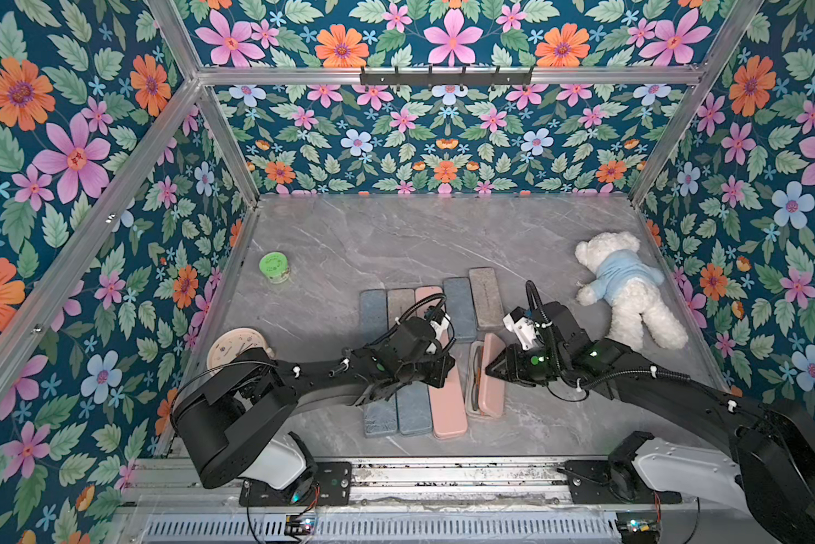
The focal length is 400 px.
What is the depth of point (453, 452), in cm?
79.0
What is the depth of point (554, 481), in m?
0.759
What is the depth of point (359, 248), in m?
1.106
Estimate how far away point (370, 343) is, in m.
0.724
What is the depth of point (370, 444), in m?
0.798
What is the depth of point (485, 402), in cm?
78.4
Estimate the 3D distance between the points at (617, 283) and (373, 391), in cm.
61.6
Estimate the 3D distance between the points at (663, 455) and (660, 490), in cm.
5.7
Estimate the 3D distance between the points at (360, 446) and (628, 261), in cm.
71.9
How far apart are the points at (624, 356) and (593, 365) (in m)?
0.047
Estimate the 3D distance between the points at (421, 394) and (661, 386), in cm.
45.3
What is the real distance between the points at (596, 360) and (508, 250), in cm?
50.2
